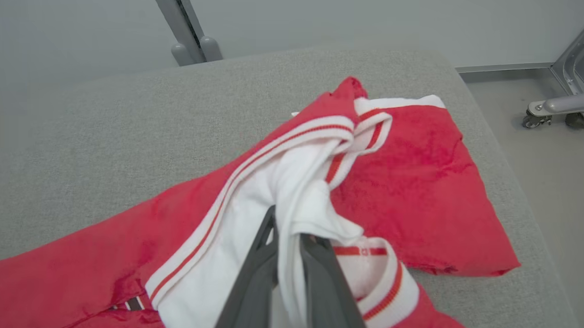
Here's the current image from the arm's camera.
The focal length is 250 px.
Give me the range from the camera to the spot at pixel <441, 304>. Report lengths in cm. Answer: It's roughly 19.2 centimetres from the lens.
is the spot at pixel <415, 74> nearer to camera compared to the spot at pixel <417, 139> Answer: no
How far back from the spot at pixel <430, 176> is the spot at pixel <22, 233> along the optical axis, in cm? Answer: My estimate is 4.1 centimetres.
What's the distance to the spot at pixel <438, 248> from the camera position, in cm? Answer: 17.3 centimetres or so.
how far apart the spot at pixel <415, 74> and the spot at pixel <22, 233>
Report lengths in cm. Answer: Just about 45.3 centimetres.
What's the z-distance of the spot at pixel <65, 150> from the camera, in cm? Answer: 27.1 centimetres, roughly.
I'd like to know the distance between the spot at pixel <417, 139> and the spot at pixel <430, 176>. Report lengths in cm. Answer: My estimate is 3.4 centimetres.
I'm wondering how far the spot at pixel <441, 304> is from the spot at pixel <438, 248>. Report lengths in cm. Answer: That's roughly 5.7 centimetres.
